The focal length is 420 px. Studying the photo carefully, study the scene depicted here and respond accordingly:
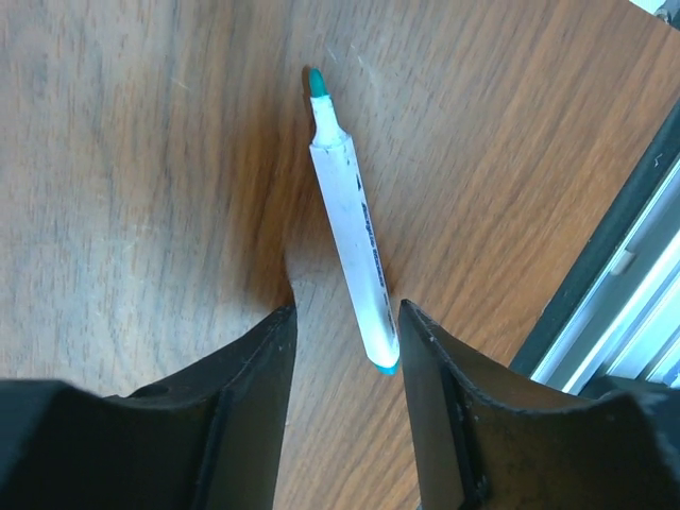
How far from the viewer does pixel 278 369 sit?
117mm

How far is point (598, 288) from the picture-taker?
0.189 meters

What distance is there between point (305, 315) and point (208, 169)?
0.062 m

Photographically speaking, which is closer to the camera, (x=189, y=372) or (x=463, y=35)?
(x=189, y=372)

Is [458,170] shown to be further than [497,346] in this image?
No

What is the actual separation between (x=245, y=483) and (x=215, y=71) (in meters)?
0.101

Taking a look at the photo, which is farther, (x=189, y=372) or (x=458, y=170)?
(x=458, y=170)

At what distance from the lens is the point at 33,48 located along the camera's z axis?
0.101m

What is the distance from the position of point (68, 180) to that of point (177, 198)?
29mm

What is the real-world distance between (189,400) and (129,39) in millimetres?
92

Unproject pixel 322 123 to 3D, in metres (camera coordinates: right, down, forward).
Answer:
(-0.007, -0.039, 0.119)

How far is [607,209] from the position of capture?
16.5 centimetres

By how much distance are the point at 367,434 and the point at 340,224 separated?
112 millimetres

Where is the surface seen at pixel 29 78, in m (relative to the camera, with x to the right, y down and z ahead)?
(-0.080, -0.046, 0.103)

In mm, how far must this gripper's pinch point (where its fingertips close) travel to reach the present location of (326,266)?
18

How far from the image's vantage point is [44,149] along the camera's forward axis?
0.111 meters

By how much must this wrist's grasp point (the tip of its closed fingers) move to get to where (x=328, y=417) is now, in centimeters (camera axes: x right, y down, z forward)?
(-0.7, 5.1, 3.4)

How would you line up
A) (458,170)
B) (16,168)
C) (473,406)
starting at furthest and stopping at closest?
(458,170), (16,168), (473,406)

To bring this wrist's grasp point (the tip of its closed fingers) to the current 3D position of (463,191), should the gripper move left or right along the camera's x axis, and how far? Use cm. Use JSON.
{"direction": "right", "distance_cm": 4.2}

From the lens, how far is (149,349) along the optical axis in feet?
0.483

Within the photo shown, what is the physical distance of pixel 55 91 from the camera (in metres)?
0.106

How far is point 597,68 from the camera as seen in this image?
13.6 cm

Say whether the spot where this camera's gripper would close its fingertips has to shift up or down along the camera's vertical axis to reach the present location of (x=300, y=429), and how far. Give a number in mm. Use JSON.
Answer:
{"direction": "down", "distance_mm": 56}

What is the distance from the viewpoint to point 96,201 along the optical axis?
120mm

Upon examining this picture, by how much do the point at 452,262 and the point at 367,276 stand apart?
38 mm

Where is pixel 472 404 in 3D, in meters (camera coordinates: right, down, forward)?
(0.019, 0.022, 0.063)

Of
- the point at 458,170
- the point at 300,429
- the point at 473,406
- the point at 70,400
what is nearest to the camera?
the point at 70,400
